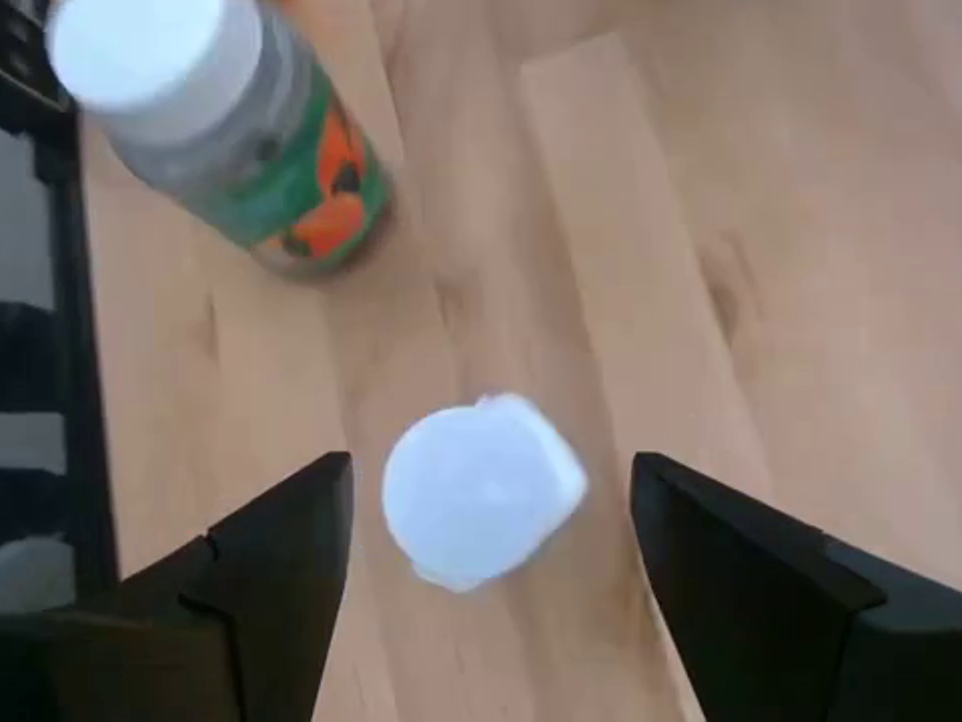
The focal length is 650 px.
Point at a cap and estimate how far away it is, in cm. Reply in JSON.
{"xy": [482, 492], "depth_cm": 14.7}
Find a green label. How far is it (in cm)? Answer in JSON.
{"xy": [283, 177], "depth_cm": 19.0}
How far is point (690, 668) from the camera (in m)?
0.088
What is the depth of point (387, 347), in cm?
24.9
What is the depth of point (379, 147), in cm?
26.6
